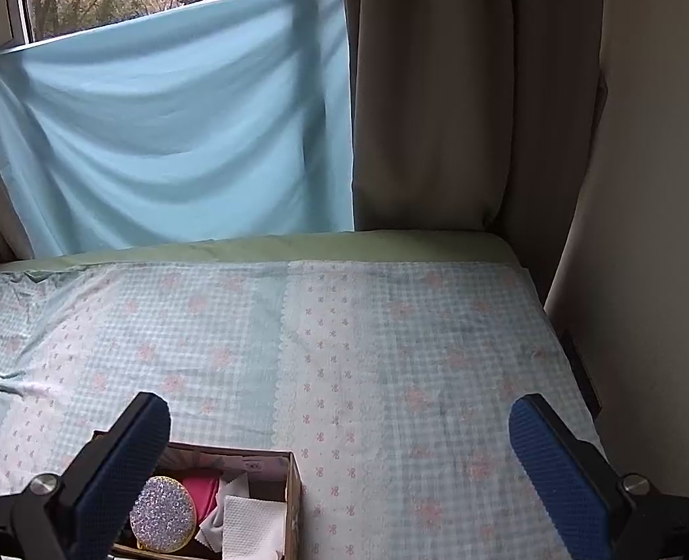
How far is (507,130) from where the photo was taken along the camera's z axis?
2.677ft

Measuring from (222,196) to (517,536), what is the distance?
44.69 inches

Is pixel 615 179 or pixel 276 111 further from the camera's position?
pixel 276 111

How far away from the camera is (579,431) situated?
546 mm

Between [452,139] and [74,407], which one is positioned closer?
[74,407]

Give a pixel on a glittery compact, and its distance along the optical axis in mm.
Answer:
[165, 514], 422 mm

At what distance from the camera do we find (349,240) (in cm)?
97.6

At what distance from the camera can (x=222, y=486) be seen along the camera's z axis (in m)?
0.484

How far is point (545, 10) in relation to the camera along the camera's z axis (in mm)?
625

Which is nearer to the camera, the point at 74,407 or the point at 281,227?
the point at 74,407

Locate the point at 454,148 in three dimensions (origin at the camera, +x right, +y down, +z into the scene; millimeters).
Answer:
(243, -291, 837)

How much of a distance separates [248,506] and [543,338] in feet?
1.967

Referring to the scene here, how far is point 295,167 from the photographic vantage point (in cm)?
113.1

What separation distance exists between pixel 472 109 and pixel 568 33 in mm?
293

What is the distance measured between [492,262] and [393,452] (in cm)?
50.5

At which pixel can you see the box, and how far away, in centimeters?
(295, 517), 43.5 centimeters

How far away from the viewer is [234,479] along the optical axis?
0.495 meters

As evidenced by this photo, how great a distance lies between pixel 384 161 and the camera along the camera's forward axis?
2.944ft

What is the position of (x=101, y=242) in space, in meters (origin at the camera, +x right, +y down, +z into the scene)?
(-0.874, -0.137, 1.261)
